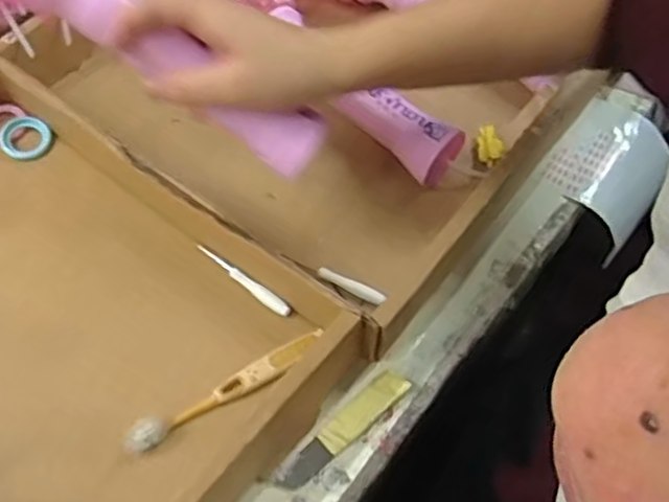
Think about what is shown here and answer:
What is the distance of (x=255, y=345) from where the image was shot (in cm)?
46.9

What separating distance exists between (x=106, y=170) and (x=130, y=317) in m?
0.128

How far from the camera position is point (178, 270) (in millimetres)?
498

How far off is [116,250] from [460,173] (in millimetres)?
264

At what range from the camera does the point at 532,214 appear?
1.753 ft

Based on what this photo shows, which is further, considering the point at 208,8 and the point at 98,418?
the point at 98,418

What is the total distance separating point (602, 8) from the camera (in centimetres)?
40.4

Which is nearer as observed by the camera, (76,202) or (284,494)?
(284,494)

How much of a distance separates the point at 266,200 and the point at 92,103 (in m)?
0.156

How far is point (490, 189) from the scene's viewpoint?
483 millimetres

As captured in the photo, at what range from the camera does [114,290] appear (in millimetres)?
492

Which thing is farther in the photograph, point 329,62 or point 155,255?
point 155,255

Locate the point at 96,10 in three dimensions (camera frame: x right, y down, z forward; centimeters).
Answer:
(-13.7, -13.8, 40.5)

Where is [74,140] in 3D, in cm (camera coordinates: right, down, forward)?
(-20.4, -8.7, 55.4)

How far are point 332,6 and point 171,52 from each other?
0.268 m

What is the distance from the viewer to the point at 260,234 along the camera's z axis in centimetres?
52.2

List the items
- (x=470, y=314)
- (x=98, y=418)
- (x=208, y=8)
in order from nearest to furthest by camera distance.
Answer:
(x=208, y=8) < (x=98, y=418) < (x=470, y=314)

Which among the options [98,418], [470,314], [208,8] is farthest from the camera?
[470,314]

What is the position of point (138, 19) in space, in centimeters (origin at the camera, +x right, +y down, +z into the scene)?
(-10.8, -12.7, 38.8)

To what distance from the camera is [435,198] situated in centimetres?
53.9

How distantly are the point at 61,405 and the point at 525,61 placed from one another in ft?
1.190

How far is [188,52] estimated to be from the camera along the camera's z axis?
41.1cm

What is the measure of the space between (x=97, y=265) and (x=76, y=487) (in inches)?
6.10
